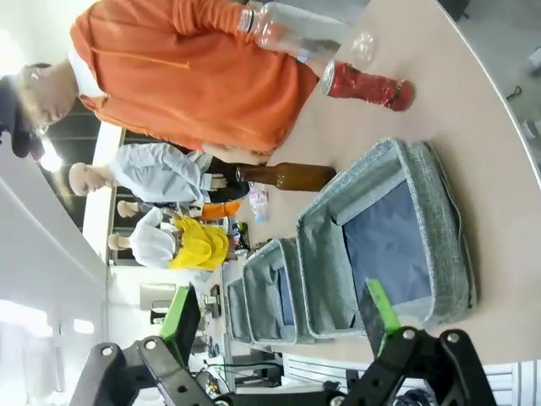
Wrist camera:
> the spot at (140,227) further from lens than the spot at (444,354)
Yes.
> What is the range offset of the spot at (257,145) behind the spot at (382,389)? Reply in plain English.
0.792 m behind.
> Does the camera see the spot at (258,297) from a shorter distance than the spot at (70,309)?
Yes.
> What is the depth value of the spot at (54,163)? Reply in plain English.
Approximately 3.671 m.
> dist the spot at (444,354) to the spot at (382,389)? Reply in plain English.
I'd say 0.028 m.
